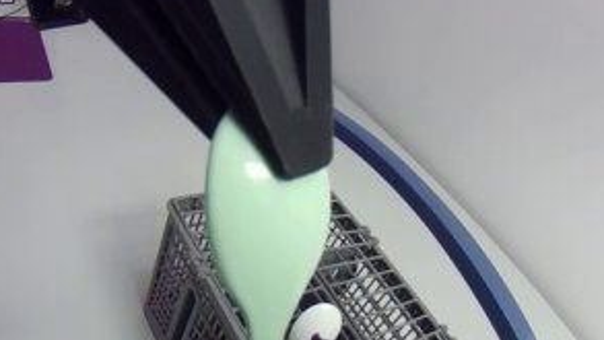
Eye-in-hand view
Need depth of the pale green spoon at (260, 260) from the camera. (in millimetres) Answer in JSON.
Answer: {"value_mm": 77}
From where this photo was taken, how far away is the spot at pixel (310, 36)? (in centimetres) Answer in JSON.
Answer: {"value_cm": 7.4}
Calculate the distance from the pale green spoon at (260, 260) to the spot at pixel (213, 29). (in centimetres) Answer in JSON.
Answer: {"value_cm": 3.8}
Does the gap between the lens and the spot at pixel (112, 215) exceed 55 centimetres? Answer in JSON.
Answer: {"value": false}
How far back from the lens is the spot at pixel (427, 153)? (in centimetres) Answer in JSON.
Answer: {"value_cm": 82.9}
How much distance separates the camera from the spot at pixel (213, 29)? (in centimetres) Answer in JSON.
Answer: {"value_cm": 6.4}
